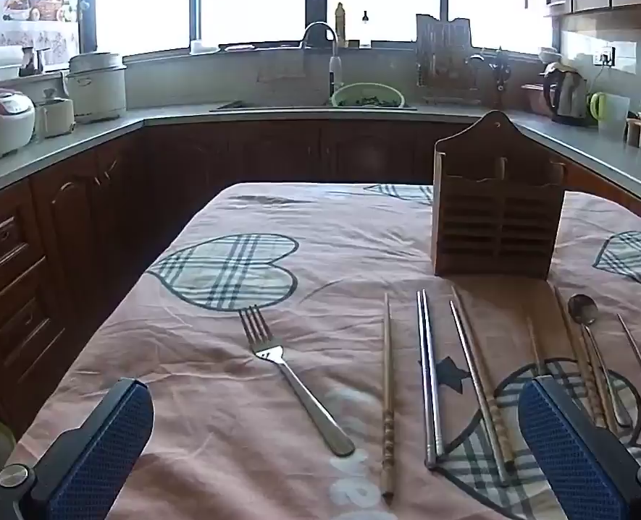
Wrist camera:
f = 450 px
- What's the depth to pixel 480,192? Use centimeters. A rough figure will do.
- Roughly 48 cm from the viewpoint.
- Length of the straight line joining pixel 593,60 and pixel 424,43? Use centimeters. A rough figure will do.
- The distance is about 86 cm.
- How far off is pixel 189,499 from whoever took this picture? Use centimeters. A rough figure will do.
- It's about 25 cm away.
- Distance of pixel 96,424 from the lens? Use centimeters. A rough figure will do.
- 8 cm, roughly.
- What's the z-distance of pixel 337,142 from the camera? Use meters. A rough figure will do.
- I'd estimate 1.67 m.
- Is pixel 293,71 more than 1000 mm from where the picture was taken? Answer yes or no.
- Yes.
